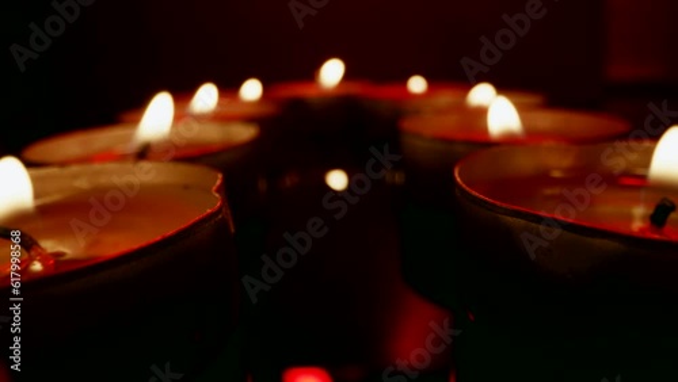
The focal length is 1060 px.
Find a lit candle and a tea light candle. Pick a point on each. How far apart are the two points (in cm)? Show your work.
Lit candle: at (163, 146), depth ≈ 18.1 cm
Tea light candle: at (490, 132), depth ≈ 16.7 cm
Gap in the image plane ≈ 5.4 cm
Depth gap = 18.1 - 16.7 = 1.4 cm
Total distance = √(gap in the image plane² + depth gap²) = √(5.4² + 1.4²) = 5.6 cm
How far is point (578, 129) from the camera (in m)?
0.182
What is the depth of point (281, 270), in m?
0.191
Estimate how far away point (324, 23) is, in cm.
25.4
